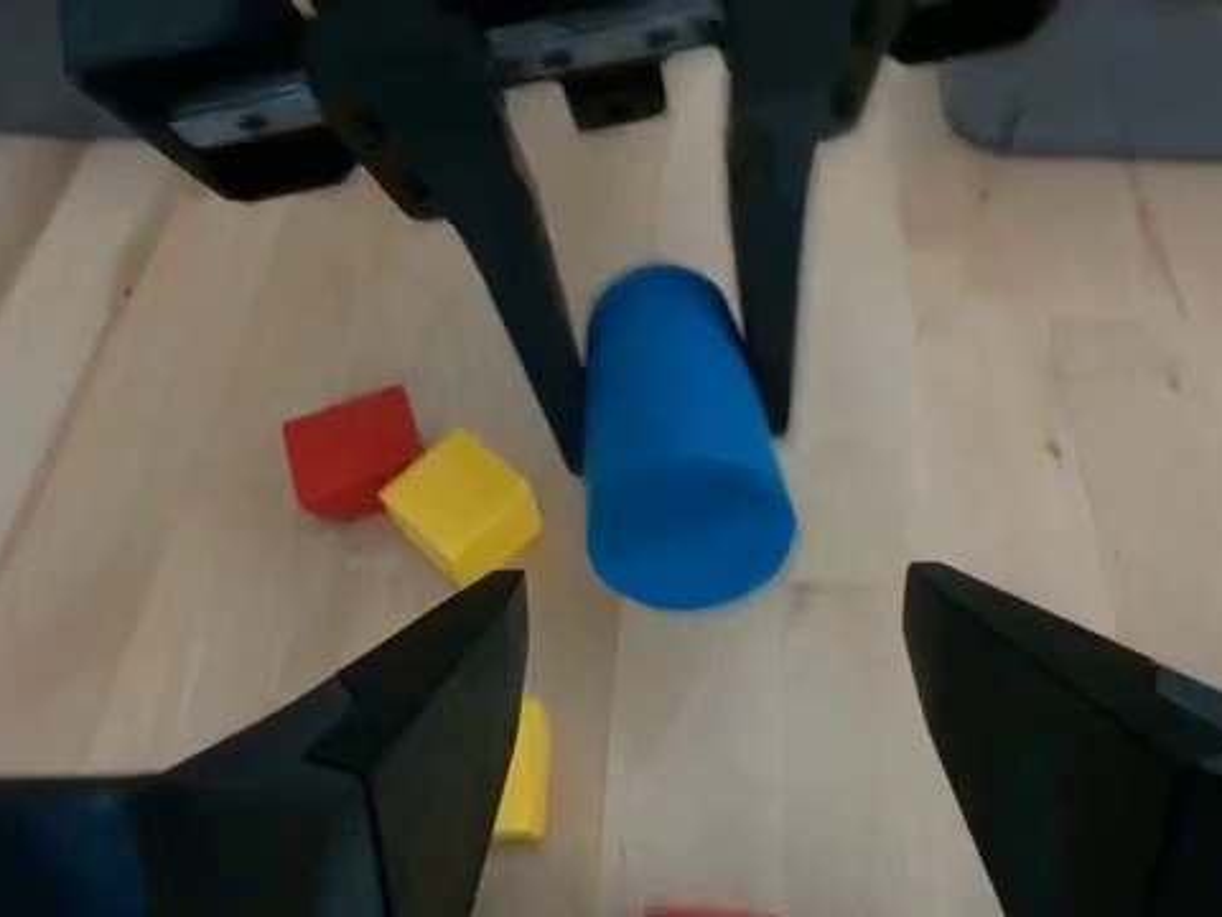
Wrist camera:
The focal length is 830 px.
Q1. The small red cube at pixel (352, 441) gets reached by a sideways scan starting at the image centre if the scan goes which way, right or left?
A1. Left.

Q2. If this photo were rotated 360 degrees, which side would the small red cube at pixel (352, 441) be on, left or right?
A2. Left.

